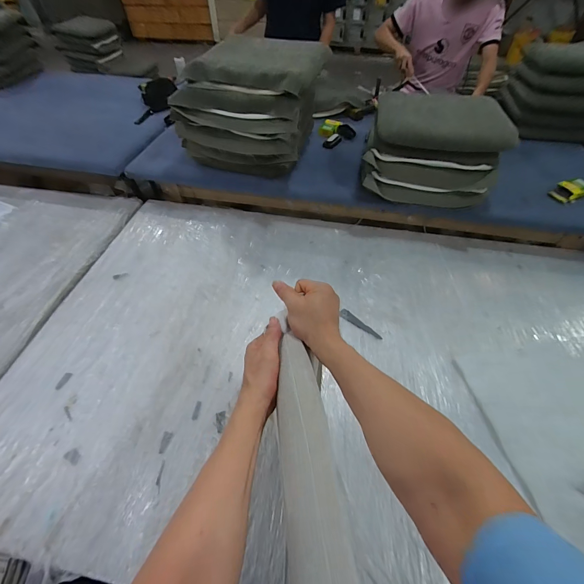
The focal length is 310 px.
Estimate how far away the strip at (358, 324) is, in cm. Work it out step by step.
Endpoints: (340, 310), (381, 339)
Real size ≈ 16.3 cm
Size in pixels = √((381 − 340)² + (339 − 310)²) = 50 px
Distance = focal length × real size ÷ size in pixels = 310 × 16.3 ÷ 50 = 101.1 cm
